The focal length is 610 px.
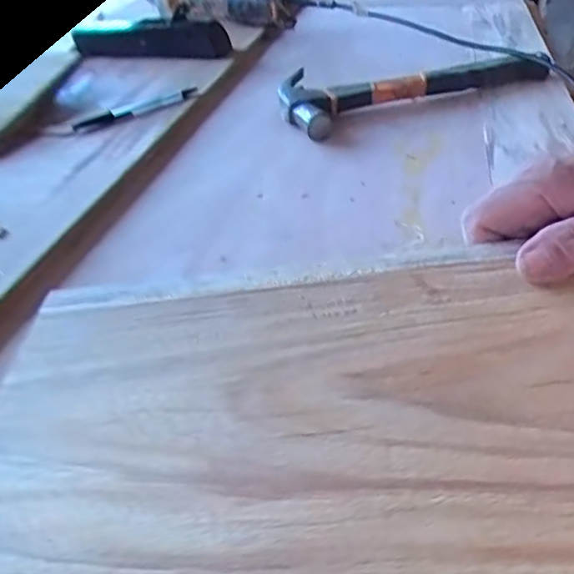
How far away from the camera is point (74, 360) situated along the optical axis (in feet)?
1.031

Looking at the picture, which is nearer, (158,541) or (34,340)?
(158,541)

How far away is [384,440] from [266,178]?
12.33 inches

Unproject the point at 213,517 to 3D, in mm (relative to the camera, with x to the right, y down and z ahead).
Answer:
(-28, 87, 230)

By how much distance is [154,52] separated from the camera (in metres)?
0.792

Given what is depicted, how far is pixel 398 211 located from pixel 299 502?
279 millimetres

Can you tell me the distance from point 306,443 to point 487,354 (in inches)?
3.81

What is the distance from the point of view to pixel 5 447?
272 mm

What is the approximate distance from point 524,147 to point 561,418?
0.367 m

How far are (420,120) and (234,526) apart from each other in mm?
493

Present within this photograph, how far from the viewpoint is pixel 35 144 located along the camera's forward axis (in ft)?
1.869

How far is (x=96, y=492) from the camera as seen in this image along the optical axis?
0.246m

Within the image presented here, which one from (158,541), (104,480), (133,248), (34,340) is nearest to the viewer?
(158,541)

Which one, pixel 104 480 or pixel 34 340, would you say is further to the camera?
pixel 34 340

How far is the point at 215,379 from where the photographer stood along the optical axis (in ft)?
0.950

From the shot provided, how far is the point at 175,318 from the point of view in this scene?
33.5 centimetres

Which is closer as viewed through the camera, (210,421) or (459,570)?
(459,570)

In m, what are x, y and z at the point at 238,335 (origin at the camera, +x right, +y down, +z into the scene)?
(-0.025, 0.025, 0.316)

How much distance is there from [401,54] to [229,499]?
85.3 centimetres

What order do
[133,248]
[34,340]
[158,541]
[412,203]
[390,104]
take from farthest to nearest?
1. [390,104]
2. [412,203]
3. [133,248]
4. [34,340]
5. [158,541]

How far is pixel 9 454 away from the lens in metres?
0.268

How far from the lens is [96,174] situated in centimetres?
51.0

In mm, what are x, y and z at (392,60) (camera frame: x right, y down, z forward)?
(161, -346, 933)
